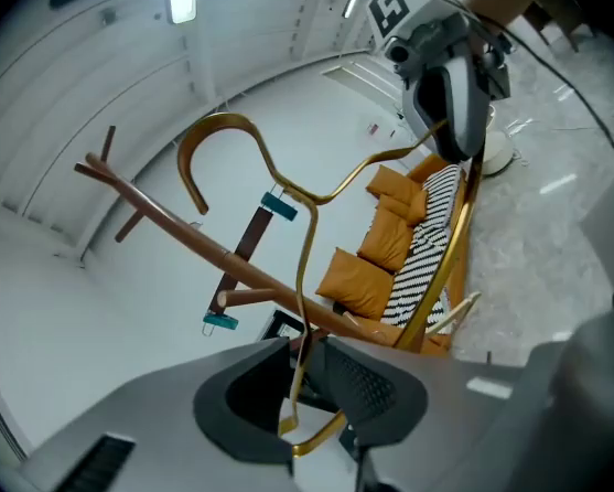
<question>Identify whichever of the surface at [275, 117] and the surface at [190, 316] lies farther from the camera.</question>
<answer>surface at [275, 117]</answer>
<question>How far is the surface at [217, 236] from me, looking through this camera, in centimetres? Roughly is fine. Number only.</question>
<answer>116</answer>
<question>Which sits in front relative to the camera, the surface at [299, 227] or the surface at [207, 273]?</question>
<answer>surface at [207, 273]</answer>
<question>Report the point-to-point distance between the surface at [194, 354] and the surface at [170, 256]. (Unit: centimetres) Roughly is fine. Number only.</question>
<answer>74</answer>
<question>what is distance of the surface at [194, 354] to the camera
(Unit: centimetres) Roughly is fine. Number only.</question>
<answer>90</answer>
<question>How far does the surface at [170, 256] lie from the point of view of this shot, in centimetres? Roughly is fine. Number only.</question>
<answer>104</answer>
